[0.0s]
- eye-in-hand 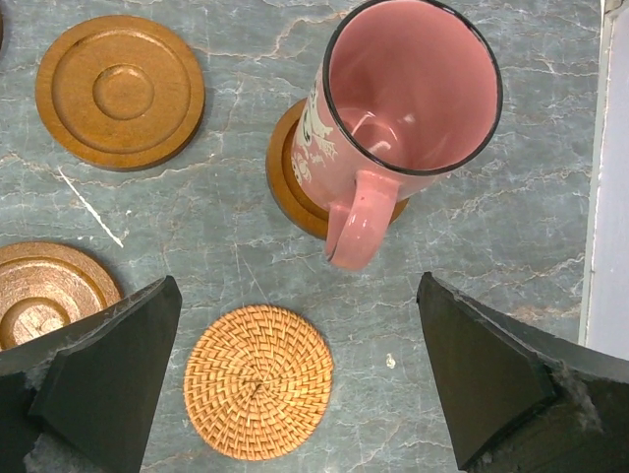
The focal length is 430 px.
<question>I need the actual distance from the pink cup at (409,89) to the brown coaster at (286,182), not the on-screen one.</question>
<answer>roughly 3.9 in</answer>
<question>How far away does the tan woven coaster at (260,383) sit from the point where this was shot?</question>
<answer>roughly 10.9 in</answer>
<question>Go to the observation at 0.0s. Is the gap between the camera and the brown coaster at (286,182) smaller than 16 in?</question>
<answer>yes</answer>
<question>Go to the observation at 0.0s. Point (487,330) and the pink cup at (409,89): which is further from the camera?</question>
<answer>the pink cup at (409,89)</answer>
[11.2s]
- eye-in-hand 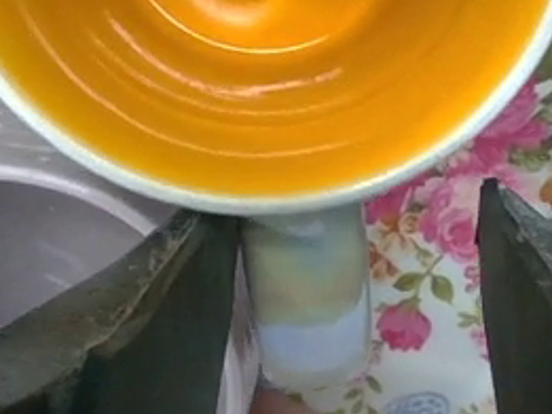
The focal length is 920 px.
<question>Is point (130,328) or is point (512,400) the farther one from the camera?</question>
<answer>point (512,400)</answer>
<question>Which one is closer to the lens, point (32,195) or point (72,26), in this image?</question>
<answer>point (72,26)</answer>
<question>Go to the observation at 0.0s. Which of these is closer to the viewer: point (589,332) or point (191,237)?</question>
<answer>point (191,237)</answer>
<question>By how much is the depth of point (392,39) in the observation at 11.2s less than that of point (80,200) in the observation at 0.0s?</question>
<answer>5.1 in</answer>
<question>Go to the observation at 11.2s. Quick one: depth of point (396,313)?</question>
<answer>roughly 10.4 in</answer>
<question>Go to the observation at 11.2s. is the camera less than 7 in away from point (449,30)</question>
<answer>yes</answer>
